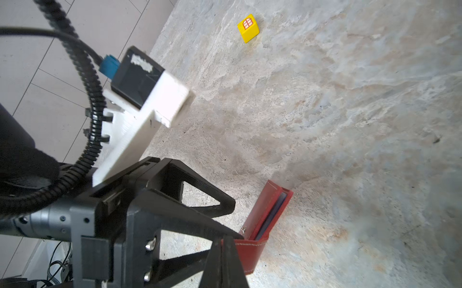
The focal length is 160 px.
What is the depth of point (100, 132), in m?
0.116
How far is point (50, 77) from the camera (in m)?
0.414
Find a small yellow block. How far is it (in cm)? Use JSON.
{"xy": [248, 29], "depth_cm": 28.3}
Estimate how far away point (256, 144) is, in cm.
23.5
